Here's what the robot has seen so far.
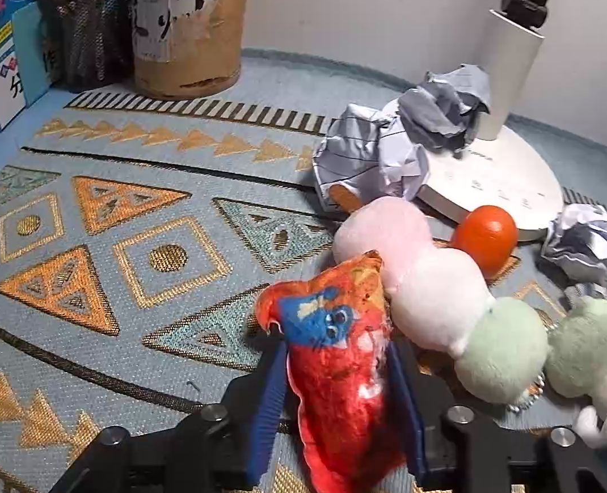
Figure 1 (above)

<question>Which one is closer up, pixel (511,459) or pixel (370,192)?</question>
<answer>Pixel (511,459).</answer>
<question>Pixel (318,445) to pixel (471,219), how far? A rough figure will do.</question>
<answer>Approx. 5 in.</answer>
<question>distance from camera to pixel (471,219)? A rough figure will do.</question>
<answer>Approx. 6 in.</answer>
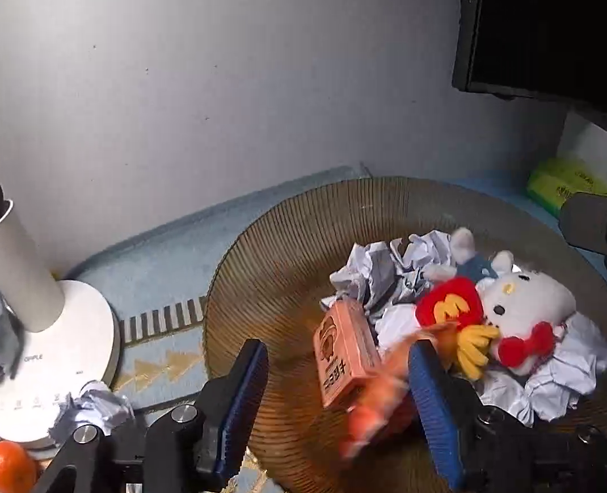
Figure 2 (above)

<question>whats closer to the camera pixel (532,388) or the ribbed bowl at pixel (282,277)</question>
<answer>Pixel (532,388).</answer>
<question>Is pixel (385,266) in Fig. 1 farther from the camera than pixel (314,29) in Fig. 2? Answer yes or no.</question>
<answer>No.</answer>
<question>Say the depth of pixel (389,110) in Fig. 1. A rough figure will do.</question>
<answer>Approx. 10 in.</answer>
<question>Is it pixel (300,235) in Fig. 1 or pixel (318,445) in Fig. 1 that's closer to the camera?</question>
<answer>Pixel (318,445) in Fig. 1.</answer>
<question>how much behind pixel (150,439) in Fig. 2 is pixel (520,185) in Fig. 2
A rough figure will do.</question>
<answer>Approx. 15 in.</answer>
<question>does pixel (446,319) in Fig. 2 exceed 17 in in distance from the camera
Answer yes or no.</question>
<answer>No.</answer>
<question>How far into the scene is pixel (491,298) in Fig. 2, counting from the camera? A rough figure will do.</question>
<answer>Approx. 7 in.</answer>
